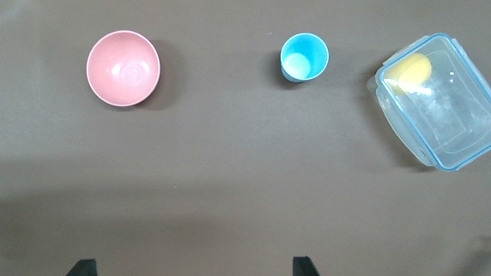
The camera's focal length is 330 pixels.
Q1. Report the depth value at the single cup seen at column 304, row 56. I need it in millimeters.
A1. Approximately 604 mm

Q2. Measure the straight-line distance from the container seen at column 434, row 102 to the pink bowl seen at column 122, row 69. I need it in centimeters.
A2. Approximately 54.3 cm

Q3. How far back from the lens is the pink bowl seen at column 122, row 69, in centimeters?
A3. Approximately 62.3 cm

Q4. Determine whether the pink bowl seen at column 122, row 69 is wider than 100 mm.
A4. Yes

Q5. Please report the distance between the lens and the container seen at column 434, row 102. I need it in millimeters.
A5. Approximately 532 mm

